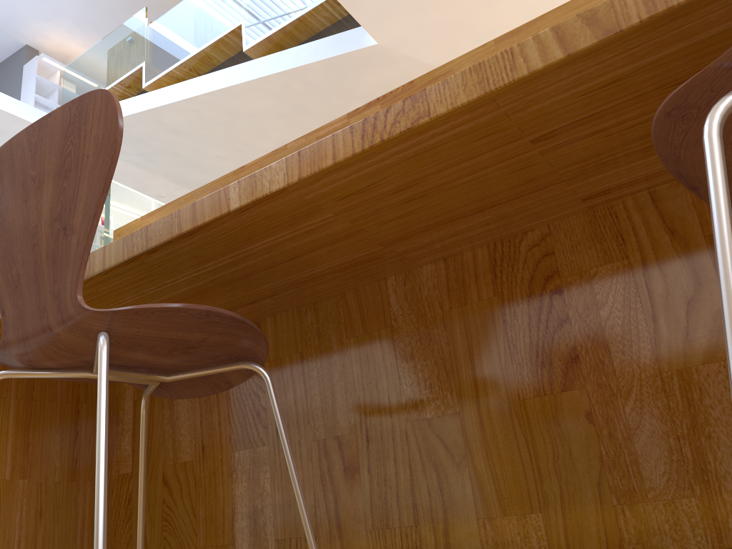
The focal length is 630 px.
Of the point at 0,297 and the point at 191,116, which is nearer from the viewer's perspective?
the point at 0,297

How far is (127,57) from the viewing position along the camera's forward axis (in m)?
7.21

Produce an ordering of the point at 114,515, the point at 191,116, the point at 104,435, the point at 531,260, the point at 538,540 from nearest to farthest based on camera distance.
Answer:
the point at 104,435 < the point at 538,540 < the point at 531,260 < the point at 114,515 < the point at 191,116

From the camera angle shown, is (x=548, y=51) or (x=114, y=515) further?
(x=114, y=515)

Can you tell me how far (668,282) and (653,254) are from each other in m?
0.05

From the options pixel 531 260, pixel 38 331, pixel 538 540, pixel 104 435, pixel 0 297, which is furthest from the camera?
pixel 531 260

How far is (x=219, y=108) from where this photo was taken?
21.4 ft

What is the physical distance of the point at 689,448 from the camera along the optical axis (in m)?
0.95

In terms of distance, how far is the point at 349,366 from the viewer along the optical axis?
133cm

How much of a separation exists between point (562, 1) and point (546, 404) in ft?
14.3

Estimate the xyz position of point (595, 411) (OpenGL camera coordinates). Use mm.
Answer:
(375, -224, -1037)

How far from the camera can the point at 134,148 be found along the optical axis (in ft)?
25.8

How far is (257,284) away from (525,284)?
0.52 meters

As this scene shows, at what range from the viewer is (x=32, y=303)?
0.87m

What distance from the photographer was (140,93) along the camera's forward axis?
7.39 meters

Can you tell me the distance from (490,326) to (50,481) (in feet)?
3.72

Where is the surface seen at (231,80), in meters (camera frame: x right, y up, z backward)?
(-1.28, 1.85, -6.04)

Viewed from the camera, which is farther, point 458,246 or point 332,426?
point 332,426

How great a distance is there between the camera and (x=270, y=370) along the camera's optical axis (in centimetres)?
145

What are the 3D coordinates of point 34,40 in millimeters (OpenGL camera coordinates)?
(-4928, 3482, -9429)

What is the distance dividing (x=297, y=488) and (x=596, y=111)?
67cm

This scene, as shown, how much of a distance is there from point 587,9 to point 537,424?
67cm

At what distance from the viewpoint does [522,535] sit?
106 centimetres
